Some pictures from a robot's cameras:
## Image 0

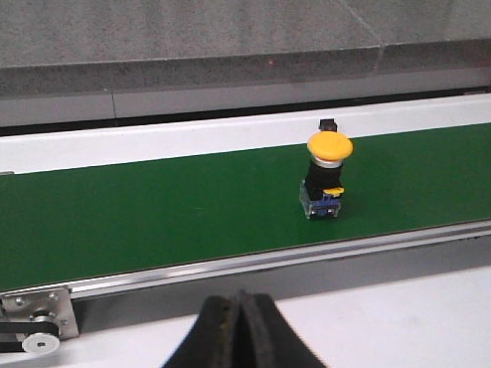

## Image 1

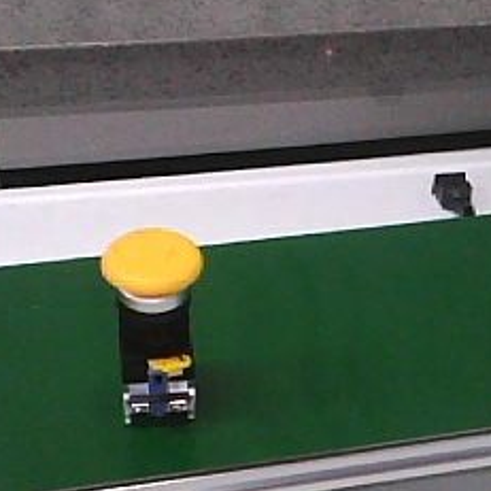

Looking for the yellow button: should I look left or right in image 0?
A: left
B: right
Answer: B
